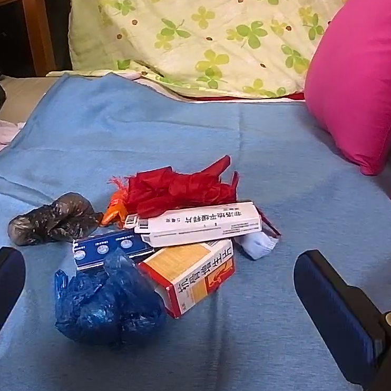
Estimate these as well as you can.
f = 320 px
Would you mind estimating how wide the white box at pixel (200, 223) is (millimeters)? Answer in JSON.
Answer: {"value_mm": 33}
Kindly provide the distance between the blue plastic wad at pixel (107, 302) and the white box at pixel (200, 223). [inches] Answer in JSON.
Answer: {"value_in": 4.3}
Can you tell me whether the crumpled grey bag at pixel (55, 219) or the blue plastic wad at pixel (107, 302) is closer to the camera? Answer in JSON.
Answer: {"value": "blue plastic wad"}
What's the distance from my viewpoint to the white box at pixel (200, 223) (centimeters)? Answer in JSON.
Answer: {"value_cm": 29.0}
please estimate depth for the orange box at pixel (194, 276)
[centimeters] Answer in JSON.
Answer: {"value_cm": 27.4}
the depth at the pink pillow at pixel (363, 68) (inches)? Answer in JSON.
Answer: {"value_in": 17.4}
